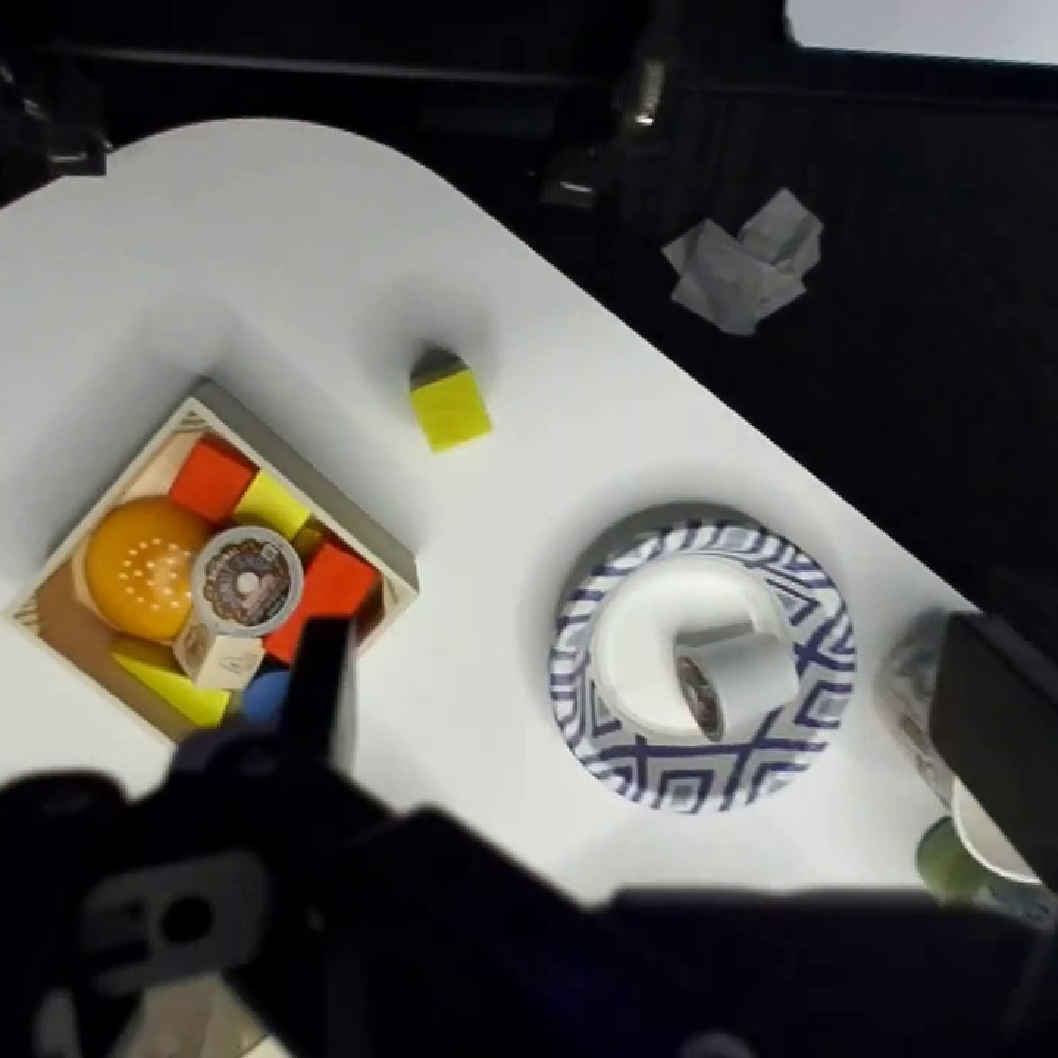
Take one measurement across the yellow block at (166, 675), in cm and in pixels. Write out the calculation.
True size: about 6.2 cm
Edges: (119, 640), (222, 716)
Apparent size = sqrt((222 - 119)^2 + (716 - 640)^2) = 128 px
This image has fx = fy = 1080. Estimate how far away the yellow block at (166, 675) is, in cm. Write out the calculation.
Distance = focal length * true size / apparent size = 1080 * 6.2 / 128 = 52.3 cm
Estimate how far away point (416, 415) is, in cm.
48.0
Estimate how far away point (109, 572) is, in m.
0.514
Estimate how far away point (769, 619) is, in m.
0.561
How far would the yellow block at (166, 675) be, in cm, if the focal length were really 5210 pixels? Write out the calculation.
Distance = focal length * true size / apparent size = 5210 * 6.2 / 128 = 252.4 cm
